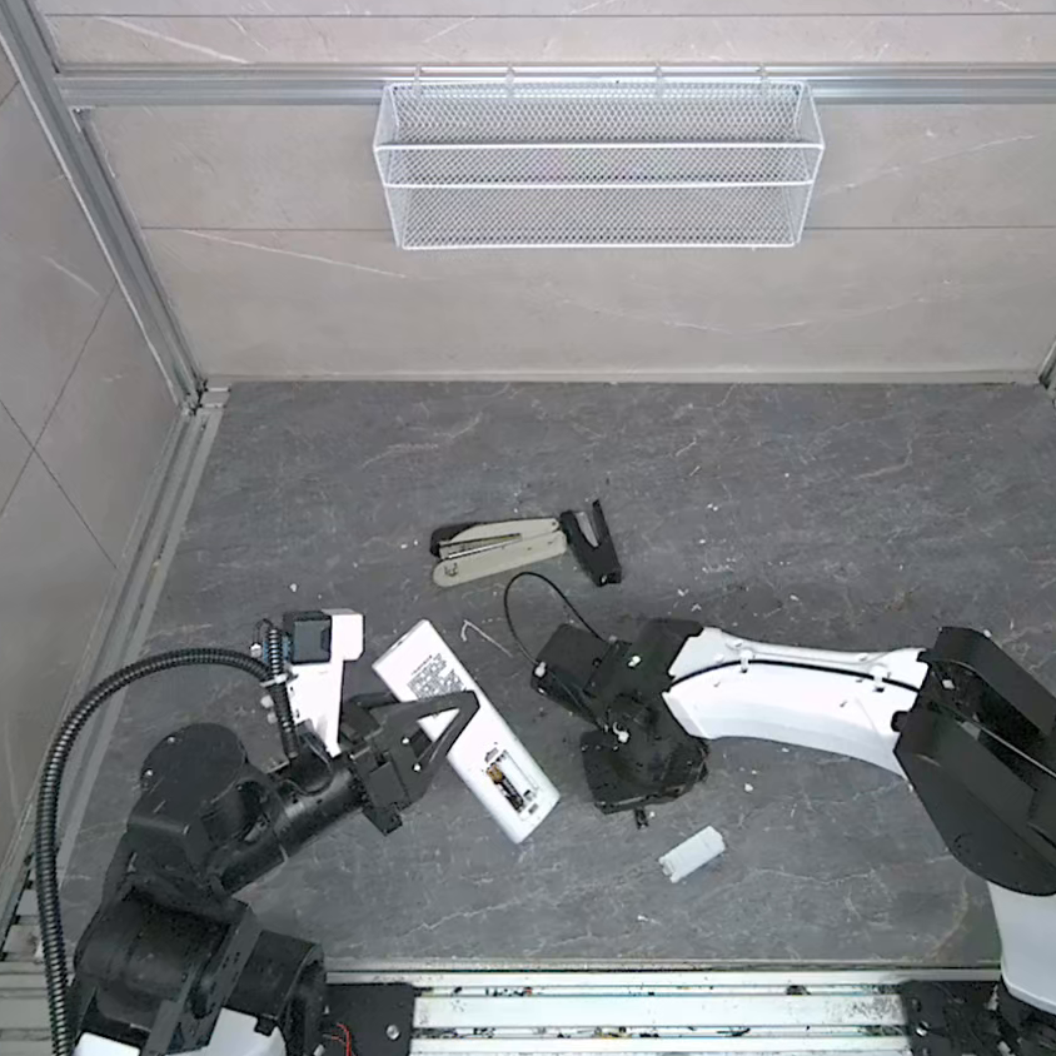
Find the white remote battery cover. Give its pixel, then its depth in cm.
(696, 851), 84.7 cm
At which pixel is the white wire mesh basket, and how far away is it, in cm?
(453, 177), 89.8 cm
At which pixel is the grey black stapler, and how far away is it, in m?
(467, 549), 1.036 m
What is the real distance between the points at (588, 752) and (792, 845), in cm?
22.1
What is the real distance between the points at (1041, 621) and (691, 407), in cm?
48.0
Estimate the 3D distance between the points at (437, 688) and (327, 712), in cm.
8.2
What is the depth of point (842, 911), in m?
0.815
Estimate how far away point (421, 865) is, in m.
0.838
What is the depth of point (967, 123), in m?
0.984
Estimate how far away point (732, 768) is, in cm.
89.6
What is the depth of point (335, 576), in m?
1.036
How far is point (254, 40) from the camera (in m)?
0.913
